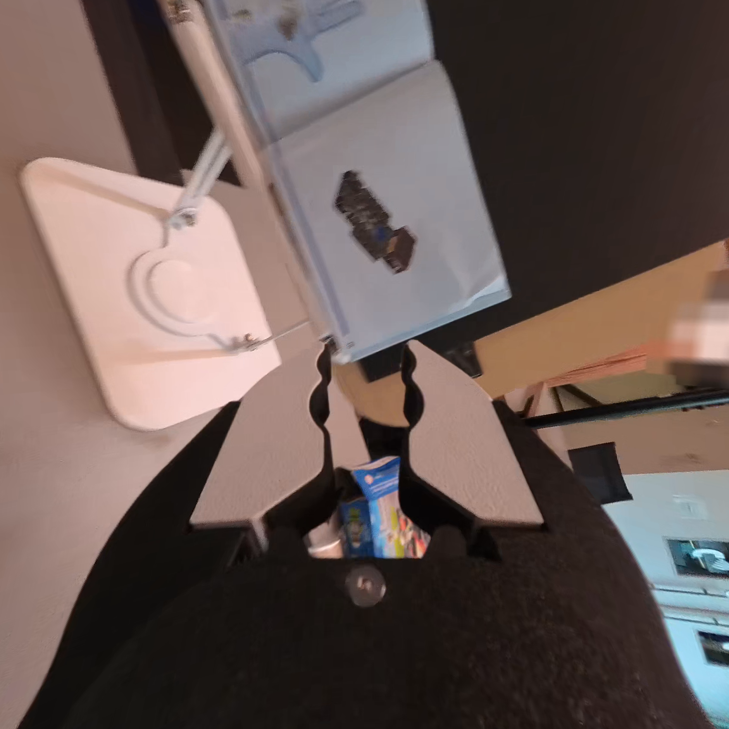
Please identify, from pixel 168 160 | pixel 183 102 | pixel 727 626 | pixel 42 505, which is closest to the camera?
pixel 42 505

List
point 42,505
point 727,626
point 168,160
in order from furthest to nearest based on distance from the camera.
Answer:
point 727,626 → point 168,160 → point 42,505

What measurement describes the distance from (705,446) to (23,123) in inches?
215.76

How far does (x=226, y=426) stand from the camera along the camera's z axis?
0.279ft

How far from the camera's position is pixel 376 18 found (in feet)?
0.530

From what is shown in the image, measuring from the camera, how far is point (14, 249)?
21.9 cm

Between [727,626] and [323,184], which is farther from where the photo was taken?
[727,626]

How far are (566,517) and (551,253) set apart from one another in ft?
0.541

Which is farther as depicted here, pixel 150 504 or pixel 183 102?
pixel 183 102

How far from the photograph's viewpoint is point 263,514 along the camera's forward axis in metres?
0.063

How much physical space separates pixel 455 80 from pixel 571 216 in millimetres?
96

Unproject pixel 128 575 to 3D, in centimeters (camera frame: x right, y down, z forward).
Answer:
(-4.1, 3.7, 5.4)

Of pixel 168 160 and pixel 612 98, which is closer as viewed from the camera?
pixel 612 98

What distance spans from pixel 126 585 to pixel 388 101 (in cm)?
22.0

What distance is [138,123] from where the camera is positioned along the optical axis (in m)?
0.315

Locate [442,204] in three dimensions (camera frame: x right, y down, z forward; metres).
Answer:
(0.043, -0.089, 0.173)

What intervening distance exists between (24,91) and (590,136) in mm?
404

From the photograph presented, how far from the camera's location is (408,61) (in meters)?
0.167

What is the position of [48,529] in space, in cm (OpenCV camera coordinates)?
(-19.8, 10.4, 19.8)

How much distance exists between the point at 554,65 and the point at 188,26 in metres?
0.189

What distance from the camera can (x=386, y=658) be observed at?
42 mm

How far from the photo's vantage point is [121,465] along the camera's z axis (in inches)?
9.24

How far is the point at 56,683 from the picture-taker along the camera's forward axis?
1.70 inches
